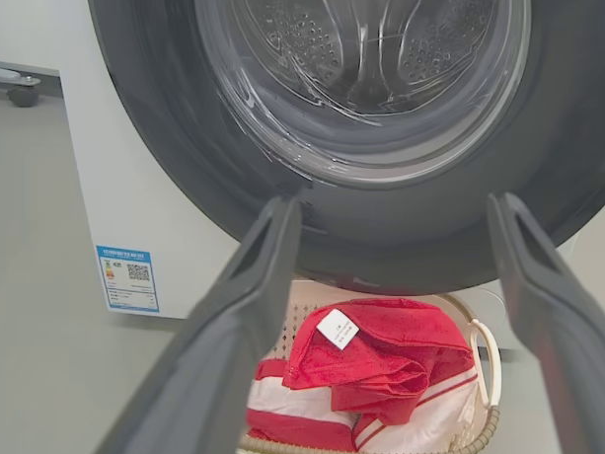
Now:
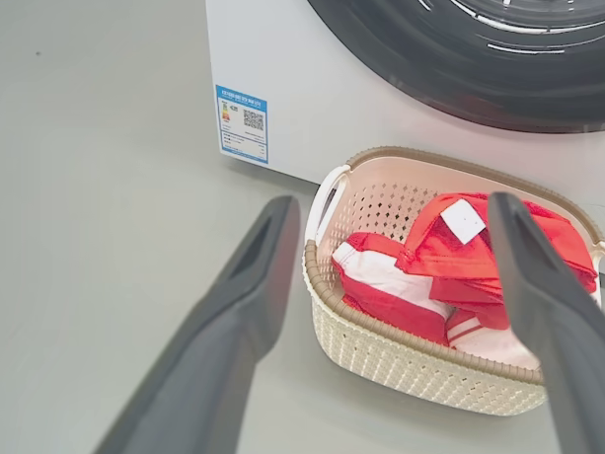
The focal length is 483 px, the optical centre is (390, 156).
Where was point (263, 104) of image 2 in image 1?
[145, 255]
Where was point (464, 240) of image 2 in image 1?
[341, 346]
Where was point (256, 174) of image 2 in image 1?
[148, 325]
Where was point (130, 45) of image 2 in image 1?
[5, 218]
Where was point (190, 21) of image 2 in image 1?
[69, 184]
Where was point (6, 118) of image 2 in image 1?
out of view
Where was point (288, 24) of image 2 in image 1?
[160, 178]
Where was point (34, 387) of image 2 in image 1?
out of view
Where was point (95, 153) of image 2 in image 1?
out of view
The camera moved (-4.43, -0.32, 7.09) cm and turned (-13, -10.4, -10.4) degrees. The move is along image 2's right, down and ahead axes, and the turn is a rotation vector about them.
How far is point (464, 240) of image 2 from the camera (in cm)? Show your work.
In image 1: (341, 346)
Lens distortion: small
Without the rotation = (341, 346) rotated by (13, 10.4, 10.4) degrees = (407, 224)
Disparity in x = 407 − 464 = -57 px
Pixels from centre = 407 − 390 = 17 px
Depth = (focal length × move right − pixels from centre × move ahead) ÷ disparity = (483 × (-4.43) − 17 × 7.09) ÷ (-57) = (-2139.69 − 120.53) ÷ (-57) = -2260.22 ÷ (-57) = 39.7 cm
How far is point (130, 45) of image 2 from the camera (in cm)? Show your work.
In image 1: (5, 218)
Lens distortion: too large to triangulate
Depth by eye ≈ 73.1 cm
